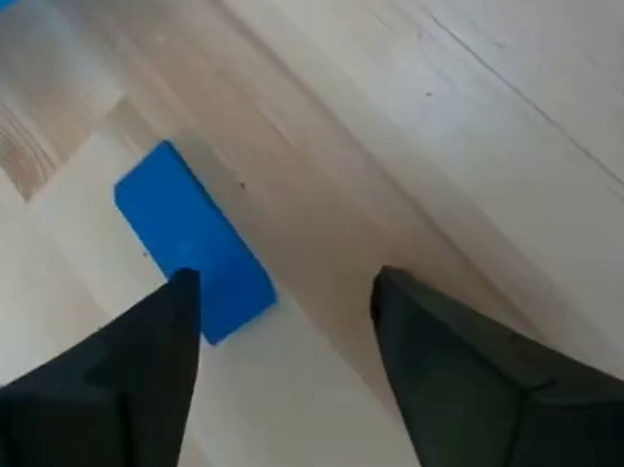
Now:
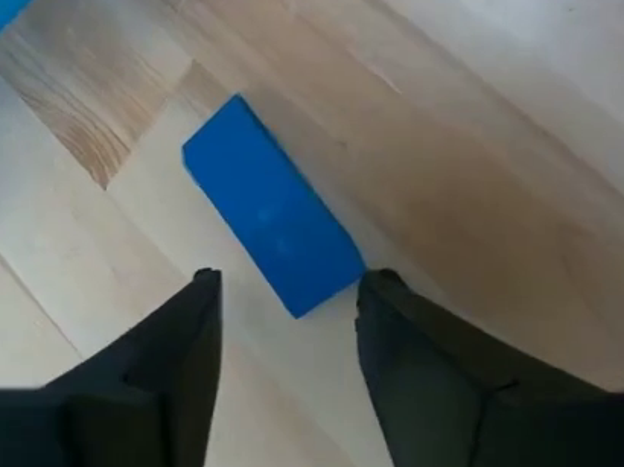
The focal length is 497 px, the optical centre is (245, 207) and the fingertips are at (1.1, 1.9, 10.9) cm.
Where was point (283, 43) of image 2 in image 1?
[204, 93]
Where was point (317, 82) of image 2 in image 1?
[230, 132]
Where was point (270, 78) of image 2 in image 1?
[190, 123]
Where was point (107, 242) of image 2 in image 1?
[23, 253]
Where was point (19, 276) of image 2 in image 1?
out of view
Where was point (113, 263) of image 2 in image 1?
[27, 277]
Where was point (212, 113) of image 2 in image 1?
[142, 153]
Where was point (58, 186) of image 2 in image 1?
out of view
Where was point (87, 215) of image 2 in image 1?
[7, 225]
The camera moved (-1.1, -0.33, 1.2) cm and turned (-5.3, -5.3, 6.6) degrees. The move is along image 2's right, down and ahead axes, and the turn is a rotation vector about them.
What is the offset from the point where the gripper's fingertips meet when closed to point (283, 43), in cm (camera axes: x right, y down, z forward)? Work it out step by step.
Same point in image 1: (204, 93)
Lens distortion: small
Without the rotation = (204, 93) rotated by (5.3, 5.3, -6.6) degrees = (234, 47)
Shift in x = 234 - 283 = -49 px
Pixels from centre = 234 - 245 = -11 px
Depth = (focal length × move right - pixels from centre × move ahead) / shift = (497 × (-1.1) - (-11) × 1.2) / (-49) = (-546.7 - (-13.2)) / (-49) = -533.5 / (-49) = 10.9 cm
Right of the camera = (x - centre x) × depth / focal length = (283 - 245) × 10.9 / 497 = 0.8 cm
Down from the camera = (y - centre y) × depth / focal length = (43 - 207) × 10.9 / 497 = -3.6 cm
From the fingertips = (right, down, depth) - fingertips = (0.8, -3.6, 10.9) - (1.1, 1.9, 10.9) = (-0.3, -5.5, 0.0) cm
Between the fingers? no
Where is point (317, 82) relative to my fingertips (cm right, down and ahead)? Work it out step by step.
Same point in image 1: (230, 132)
Lens distortion: small
Without the rotation = (230, 132) rotated by (5.3, 5.3, -6.6) degrees = (265, 84)
Shift in x = 265 - 317 = -52 px
Pixels from centre = 265 - 245 = 20 px
Depth = (focal length × move right - pixels from centre × move ahead) / shift = (497 × (-1.1) - 20 × 1.2) / (-52) = (-546.7 - 24) / (-52) = -570.7 / (-52) = 11.0 cm
Right of the camera = (x - centre x) × depth / focal length = (317 - 245) × 11.0 / 497 = 1.6 cm
Down from the camera = (y - centre y) × depth / focal length = (82 - 207) × 11.0 / 497 = -2.8 cm
From the fingertips = (right, down, depth) - fingertips = (1.6, -2.8, 11.0) - (1.1, 1.9, 10.9) = (0.5, -4.7, 0.1) cm
Between the fingers? no
